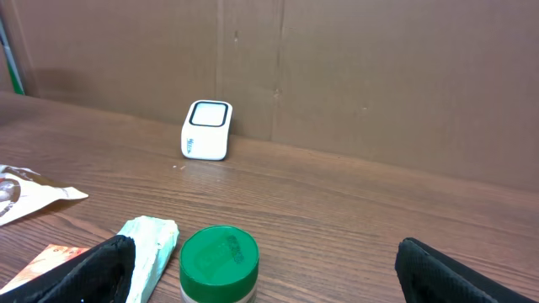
> Along the gripper's pointing direction, would the beige snack bag at (29, 190) lie beyond a 100 mm advance?
A. Yes
B. No
A. Yes
> lateral delta fingertips to the beige snack bag at (29, 190)
A. right 320 mm
B. left 320 mm
B. left 320 mm
